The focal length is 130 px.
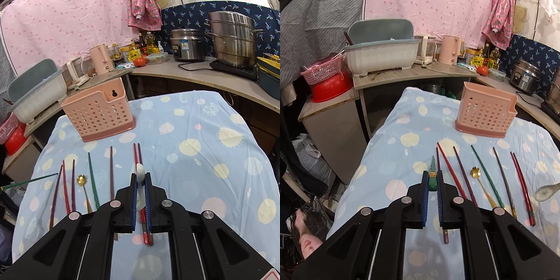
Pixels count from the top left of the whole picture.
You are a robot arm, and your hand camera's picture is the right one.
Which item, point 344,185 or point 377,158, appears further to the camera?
point 344,185

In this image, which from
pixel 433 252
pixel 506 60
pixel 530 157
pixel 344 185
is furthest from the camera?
pixel 506 60

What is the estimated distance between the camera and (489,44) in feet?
3.047

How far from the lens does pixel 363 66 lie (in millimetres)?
541

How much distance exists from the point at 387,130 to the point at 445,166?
7.63 inches

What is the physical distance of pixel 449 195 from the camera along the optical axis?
0.083 meters

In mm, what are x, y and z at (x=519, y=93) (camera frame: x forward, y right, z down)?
(742, 732, -356)

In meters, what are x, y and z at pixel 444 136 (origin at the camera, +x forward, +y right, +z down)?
(0.383, 0.073, -0.010)

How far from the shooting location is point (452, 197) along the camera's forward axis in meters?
0.081

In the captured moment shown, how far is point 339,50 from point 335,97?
0.342 m

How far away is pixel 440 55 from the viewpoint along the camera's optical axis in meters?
0.878

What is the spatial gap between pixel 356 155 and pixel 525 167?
0.899 metres

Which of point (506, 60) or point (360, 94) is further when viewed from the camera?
point (506, 60)

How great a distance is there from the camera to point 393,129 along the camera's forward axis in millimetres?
386

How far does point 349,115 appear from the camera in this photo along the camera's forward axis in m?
0.615

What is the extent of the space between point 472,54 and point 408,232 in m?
1.265

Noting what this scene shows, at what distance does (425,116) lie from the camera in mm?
445
